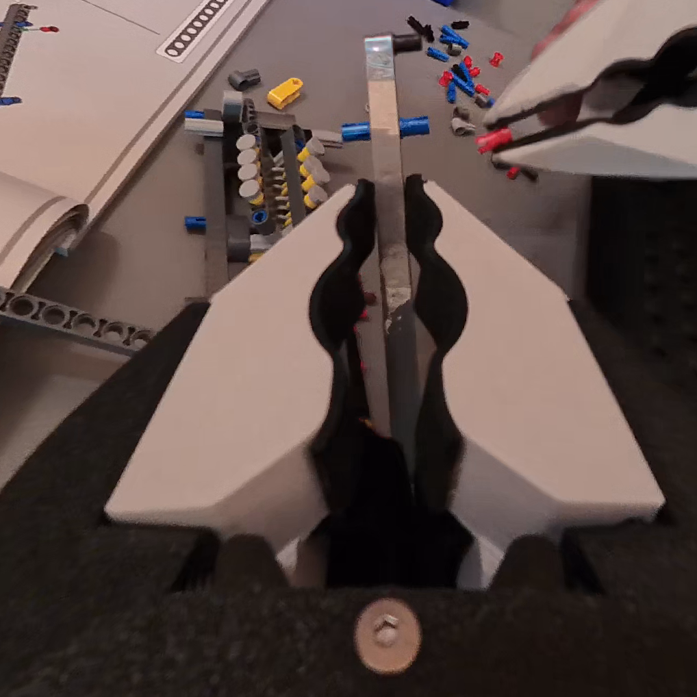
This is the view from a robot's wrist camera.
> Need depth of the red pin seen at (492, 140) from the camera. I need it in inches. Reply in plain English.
Relative to the camera, the red pin seen at (492, 140) sits at a depth of 5.7 inches.
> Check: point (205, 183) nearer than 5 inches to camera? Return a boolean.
False
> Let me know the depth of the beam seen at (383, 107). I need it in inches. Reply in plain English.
The camera is separated from the beam seen at (383, 107) by 5.5 inches.
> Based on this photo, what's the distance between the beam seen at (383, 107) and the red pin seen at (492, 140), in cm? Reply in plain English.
The straight-line distance between the beam seen at (383, 107) and the red pin seen at (492, 140) is 3.3 centimetres.
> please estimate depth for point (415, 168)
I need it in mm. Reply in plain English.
Along the camera's viewing axis, point (415, 168) is 293 millimetres out.
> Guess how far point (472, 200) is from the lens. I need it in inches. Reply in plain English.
From the lens, point (472, 200) is about 11.7 inches away.
